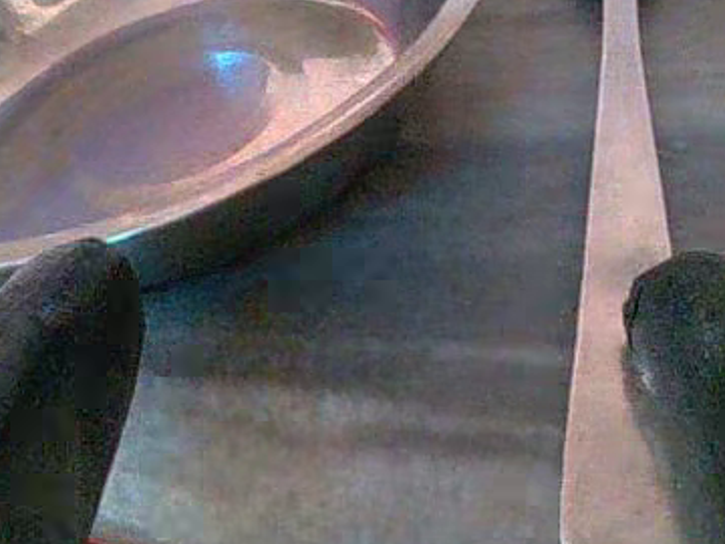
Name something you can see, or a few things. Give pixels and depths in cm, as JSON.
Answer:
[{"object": "fork", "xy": [613, 226], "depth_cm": 12.7}, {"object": "dish", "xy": [129, 99], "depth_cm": 19.8}]

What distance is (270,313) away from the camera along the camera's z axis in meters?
0.140

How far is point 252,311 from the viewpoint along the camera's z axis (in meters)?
0.141

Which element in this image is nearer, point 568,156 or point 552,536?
point 552,536

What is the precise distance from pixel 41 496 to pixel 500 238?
88mm

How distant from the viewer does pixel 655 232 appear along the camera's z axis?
123mm

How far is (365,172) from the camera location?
15.4 centimetres

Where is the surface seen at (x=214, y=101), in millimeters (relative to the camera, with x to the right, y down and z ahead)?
(-35, -40, 188)

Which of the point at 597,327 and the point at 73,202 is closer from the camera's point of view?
the point at 597,327

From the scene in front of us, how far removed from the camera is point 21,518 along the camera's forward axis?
6.6 cm

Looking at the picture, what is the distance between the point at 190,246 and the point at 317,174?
24mm

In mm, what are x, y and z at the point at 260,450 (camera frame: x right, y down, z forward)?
(-15, 27, 123)

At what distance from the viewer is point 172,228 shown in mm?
122

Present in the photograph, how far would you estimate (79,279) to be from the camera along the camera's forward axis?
8.5cm

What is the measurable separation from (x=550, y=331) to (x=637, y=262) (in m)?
0.016

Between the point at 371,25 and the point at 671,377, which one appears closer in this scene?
the point at 671,377

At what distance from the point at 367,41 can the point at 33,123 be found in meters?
0.086

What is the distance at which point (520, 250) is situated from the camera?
0.442ft
